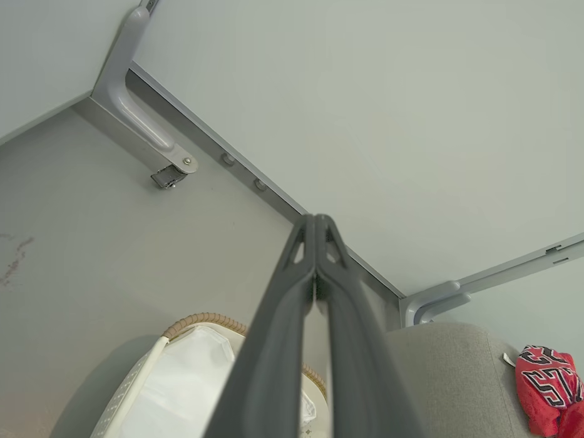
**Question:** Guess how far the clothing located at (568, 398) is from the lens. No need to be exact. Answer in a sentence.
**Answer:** Seen from the camera, the clothing located at (568, 398) lies at a depth of 43 cm.

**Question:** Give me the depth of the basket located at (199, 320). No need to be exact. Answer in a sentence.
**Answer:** The z-distance from the camera to the basket located at (199, 320) is 38 cm.

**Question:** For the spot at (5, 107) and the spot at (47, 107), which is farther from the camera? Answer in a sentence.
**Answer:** Depth comparison of the spot at (5, 107) and the spot at (47, 107): the farther is the spot at (47, 107).

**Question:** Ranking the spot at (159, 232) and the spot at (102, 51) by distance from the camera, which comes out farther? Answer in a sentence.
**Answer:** Between the spot at (159, 232) and the spot at (102, 51), the one lying at greater depth is the spot at (159, 232).

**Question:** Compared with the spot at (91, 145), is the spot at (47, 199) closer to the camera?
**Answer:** Yes.

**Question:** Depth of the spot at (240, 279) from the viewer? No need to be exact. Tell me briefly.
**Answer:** The depth of the spot at (240, 279) is 64 cm.

